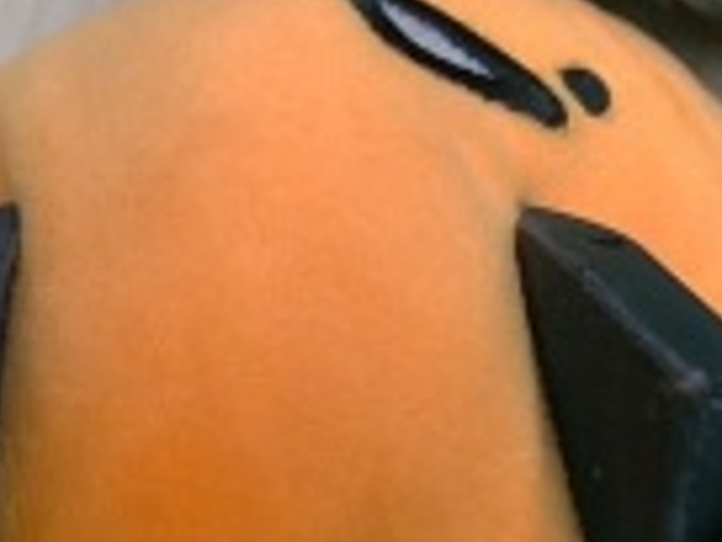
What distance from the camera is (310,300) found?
0.289ft

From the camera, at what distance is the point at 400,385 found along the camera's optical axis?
8.7 cm

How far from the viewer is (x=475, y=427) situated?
88mm

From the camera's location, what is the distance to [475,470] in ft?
0.28

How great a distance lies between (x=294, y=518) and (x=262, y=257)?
2.0 centimetres

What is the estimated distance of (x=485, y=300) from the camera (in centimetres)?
9.3

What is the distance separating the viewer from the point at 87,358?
3.33 inches

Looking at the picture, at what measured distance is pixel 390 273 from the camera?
91mm

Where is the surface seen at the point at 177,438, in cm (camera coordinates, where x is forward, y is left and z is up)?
(8.2, 1.3, -1.2)

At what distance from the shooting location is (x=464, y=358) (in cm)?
9.0

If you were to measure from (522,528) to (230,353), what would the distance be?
0.02 meters

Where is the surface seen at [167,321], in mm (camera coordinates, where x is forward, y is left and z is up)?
(86, 15, -4)

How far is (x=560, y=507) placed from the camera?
0.09 meters

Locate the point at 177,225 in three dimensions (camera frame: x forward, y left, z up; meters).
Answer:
(0.090, 0.015, 0.004)
